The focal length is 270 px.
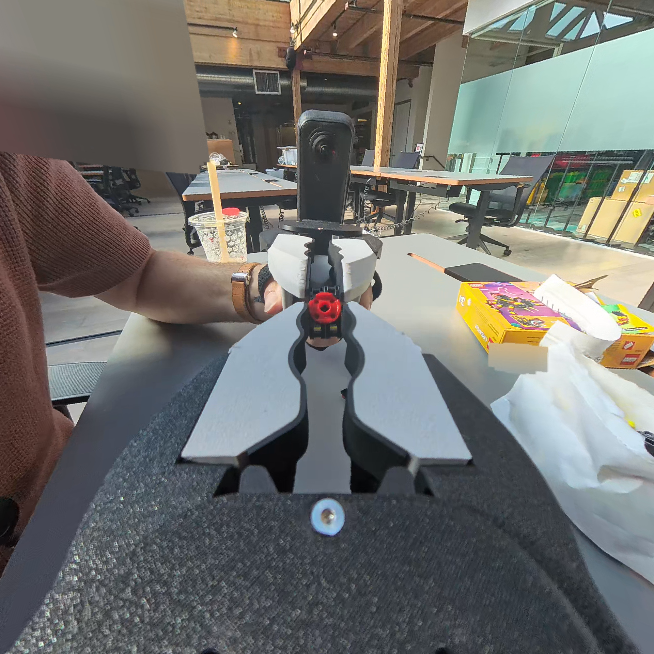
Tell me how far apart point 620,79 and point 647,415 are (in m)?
4.448

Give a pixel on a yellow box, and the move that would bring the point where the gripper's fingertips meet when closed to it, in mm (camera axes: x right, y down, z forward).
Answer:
(502, 318), offset (205, 0, 176)

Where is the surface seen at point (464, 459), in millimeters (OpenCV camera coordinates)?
(32, 30, 63)

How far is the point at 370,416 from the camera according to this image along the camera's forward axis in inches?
2.85

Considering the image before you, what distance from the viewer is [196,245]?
7.002 feet

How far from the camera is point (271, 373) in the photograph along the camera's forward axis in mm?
85

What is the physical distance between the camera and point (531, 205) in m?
3.718

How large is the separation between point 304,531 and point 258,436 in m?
0.025

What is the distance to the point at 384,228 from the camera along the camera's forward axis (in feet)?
12.473

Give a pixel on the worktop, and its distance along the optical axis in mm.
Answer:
(417, 283), 528 mm

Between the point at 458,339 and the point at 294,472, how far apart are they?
271 mm

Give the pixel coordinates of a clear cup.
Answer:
(221, 233)

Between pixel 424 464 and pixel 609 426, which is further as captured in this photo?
pixel 609 426

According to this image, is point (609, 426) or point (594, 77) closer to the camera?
point (609, 426)

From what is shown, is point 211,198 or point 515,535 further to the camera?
point 211,198

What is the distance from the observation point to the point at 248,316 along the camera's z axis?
1.084 feet

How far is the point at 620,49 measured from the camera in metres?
2.658

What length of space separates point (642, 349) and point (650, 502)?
0.236m

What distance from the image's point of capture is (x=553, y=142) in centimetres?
332.8

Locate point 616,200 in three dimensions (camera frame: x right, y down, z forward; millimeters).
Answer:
(3118, -1365, 2953)
